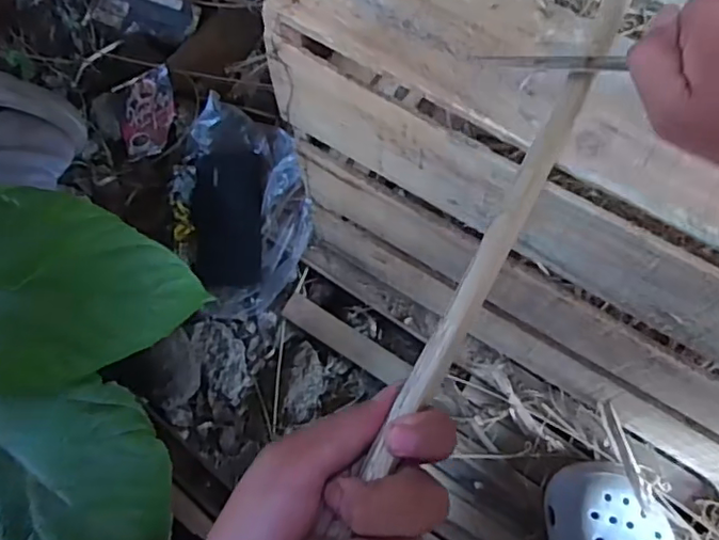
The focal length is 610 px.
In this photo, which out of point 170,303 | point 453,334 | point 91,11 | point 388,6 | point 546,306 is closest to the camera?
point 453,334

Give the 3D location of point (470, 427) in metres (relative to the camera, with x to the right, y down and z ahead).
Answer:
(0.116, 0.164, 0.634)

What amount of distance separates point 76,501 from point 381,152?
0.309 m

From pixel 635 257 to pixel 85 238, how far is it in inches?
12.81

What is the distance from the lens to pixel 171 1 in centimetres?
80.9

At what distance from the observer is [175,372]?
0.645m

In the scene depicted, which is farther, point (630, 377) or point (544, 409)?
point (544, 409)

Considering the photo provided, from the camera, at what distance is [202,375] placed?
2.200 ft

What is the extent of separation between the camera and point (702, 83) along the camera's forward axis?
27.1cm

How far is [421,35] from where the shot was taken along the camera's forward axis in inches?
14.10

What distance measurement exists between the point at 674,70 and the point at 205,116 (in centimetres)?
55.9

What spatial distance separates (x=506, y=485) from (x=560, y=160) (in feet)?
1.349

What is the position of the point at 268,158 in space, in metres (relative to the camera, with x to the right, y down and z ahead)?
(-0.110, -0.134, 0.730)

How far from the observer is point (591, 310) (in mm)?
439

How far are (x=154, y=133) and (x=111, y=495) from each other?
1.579 feet

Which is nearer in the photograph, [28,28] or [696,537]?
[696,537]

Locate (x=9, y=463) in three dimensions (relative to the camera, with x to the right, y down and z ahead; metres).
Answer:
(-0.220, 0.122, 0.381)

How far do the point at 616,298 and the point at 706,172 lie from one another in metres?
0.103

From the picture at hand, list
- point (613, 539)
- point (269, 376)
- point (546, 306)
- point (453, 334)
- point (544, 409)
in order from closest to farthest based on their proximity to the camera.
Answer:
point (453, 334)
point (546, 306)
point (613, 539)
point (544, 409)
point (269, 376)

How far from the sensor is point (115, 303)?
0.387 metres

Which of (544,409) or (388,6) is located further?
(544,409)

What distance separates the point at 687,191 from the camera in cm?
32.2

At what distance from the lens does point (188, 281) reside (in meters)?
0.426
